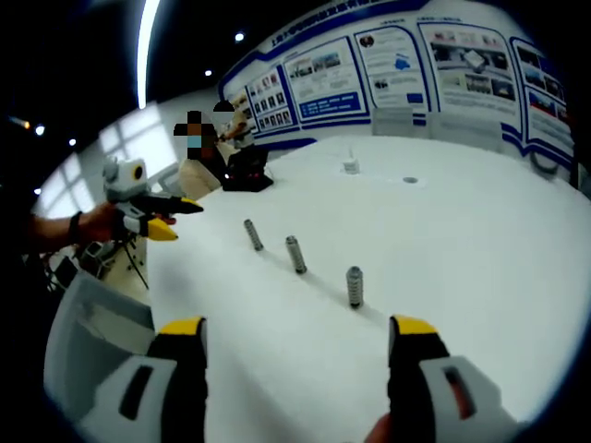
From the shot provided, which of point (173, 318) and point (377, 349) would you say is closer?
point (377, 349)

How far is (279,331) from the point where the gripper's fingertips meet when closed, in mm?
89

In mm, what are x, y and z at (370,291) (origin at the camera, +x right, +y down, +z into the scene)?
(84, 72, 207)

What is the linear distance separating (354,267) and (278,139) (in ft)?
11.429

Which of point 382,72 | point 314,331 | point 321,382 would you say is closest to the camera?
point 321,382

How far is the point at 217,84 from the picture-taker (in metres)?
3.427

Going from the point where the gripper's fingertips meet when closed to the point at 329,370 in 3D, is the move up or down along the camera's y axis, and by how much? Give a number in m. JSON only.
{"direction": "down", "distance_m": 0.070}

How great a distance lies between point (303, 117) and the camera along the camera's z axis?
254.7 cm

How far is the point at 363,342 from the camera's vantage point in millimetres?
158

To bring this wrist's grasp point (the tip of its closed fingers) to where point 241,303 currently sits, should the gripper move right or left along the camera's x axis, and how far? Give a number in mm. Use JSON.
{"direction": "left", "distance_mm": 81}

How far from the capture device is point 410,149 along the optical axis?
24.80 inches

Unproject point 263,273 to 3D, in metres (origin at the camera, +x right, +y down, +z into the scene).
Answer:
(-0.052, 0.066, 0.279)

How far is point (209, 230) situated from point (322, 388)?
429mm

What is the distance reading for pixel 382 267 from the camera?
0.230m

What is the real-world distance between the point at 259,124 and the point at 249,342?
3.867 m

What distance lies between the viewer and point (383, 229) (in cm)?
29.1

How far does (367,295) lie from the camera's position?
20.3cm

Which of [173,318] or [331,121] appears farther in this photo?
[331,121]

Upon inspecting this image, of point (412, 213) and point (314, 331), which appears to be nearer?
point (314, 331)

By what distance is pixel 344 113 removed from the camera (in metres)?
2.072

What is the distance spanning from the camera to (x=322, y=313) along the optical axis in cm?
20.1

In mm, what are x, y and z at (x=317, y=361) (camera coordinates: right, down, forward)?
(18, 127, 154)

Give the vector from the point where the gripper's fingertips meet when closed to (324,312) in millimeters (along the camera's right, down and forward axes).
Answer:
(25, 31, 76)

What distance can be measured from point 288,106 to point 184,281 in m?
3.040

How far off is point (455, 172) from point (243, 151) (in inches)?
27.09

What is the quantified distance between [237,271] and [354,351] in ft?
0.697

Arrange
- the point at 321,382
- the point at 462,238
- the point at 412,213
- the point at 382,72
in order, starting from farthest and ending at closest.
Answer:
the point at 382,72
the point at 412,213
the point at 462,238
the point at 321,382
